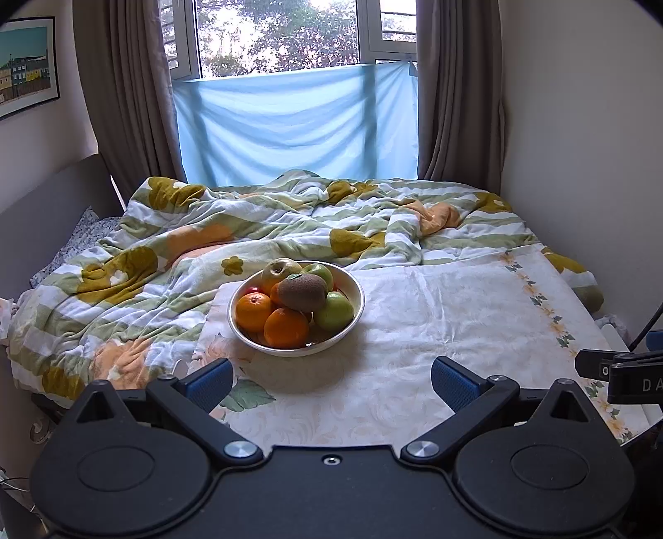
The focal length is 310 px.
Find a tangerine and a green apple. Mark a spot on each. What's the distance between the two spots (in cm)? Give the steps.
Tangerine: at (286, 326), depth ≈ 37.8 cm
Green apple: at (337, 313), depth ≈ 39.9 cm
Gap across the image ≈ 6.4 cm
Depth gap = 39.9 − 37.8 = 2.1 cm
Straight-line distance = √(gap across the image² + depth gap²) = √(6.4² + 2.1²) = 6.7 cm
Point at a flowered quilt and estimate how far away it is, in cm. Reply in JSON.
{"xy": [125, 309], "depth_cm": 76.7}
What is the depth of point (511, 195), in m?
1.30
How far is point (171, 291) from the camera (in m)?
0.82
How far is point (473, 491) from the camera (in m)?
0.04
